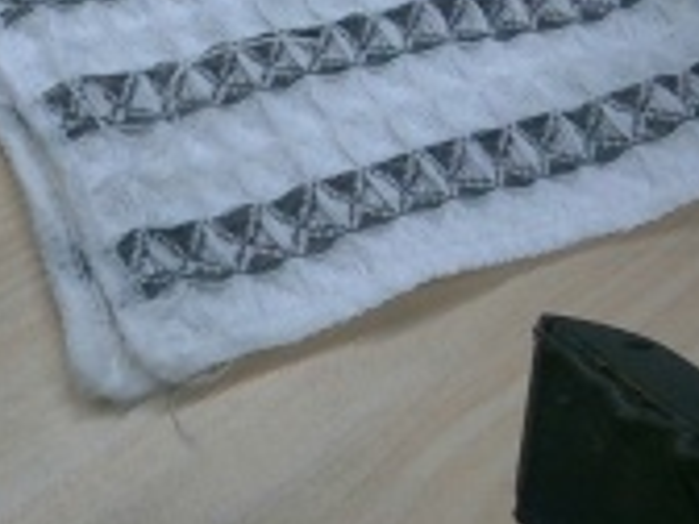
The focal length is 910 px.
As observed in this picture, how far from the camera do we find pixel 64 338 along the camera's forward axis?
136 mm

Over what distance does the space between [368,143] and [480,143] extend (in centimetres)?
2.2

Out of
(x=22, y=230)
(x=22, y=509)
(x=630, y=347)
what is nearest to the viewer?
(x=630, y=347)

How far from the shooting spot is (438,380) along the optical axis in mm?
148

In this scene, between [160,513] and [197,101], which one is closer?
[160,513]

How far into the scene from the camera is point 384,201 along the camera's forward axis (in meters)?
0.165

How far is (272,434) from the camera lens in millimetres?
136

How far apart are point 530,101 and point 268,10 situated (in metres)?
0.055

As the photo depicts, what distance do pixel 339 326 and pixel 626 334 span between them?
0.061 metres

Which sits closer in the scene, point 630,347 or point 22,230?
point 630,347

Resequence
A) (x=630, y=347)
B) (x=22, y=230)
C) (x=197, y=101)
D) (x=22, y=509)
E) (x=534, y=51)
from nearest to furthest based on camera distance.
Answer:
(x=630, y=347), (x=22, y=509), (x=22, y=230), (x=197, y=101), (x=534, y=51)

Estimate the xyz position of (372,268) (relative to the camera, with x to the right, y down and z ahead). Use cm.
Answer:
(0.3, 0.1, 15.6)

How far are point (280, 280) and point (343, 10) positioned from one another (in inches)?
2.69

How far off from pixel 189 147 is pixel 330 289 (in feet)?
0.121

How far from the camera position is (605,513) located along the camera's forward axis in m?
0.084

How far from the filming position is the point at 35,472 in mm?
123

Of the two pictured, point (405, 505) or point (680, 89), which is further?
point (680, 89)

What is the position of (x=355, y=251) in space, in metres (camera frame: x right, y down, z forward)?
(0.000, -0.002, 0.158)

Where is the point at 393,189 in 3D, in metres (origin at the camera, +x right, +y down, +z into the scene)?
(0.007, -0.013, 0.167)

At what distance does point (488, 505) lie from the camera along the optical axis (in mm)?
138

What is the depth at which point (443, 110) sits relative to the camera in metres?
0.181

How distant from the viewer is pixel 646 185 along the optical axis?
18.2cm

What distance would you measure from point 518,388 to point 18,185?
0.089 m
